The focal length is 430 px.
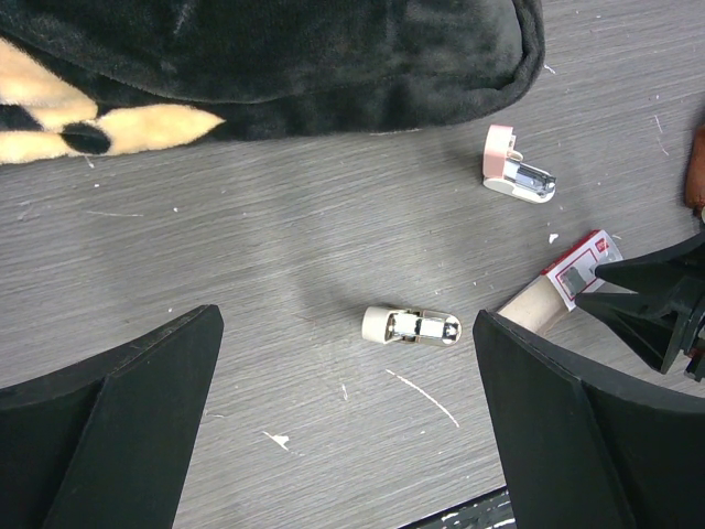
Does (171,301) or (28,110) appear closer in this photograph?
(28,110)

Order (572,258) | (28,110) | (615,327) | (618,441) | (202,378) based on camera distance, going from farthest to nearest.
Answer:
1. (572,258)
2. (615,327)
3. (28,110)
4. (202,378)
5. (618,441)

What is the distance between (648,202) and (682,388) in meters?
0.17

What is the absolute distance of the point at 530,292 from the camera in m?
0.36

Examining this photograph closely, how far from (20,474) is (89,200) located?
0.949 feet

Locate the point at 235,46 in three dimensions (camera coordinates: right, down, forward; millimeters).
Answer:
(-61, -115, 224)

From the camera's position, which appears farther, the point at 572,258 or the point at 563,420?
the point at 572,258

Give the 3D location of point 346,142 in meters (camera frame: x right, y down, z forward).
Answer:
(-0.005, -0.097, 0.338)

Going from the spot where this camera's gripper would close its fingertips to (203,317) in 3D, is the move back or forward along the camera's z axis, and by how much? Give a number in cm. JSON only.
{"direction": "back", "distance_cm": 1.8}

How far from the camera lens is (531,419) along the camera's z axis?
103 mm

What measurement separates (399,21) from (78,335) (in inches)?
11.56

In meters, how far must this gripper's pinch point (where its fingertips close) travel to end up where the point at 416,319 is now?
0.19

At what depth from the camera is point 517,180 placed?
0.35 meters

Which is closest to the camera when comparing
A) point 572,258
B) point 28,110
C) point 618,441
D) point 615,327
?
point 618,441

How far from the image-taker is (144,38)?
20.7 centimetres

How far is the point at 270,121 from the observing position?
29.5 cm

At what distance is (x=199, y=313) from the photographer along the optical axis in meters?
0.13

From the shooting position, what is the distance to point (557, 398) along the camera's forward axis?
90 mm

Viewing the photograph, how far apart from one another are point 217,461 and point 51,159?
9.69 inches

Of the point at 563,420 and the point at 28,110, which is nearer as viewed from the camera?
the point at 563,420

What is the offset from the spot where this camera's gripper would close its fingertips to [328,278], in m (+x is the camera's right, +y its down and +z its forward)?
(-0.016, -0.008, 0.185)

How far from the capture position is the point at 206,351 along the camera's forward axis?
135mm

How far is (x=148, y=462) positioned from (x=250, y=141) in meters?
0.27

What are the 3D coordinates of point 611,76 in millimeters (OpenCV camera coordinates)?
(233, -171, 385)

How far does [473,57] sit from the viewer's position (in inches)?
11.11

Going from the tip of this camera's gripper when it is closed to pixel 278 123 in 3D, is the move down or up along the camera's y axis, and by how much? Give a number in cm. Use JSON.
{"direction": "up", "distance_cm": 11.5}

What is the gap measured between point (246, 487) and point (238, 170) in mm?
238
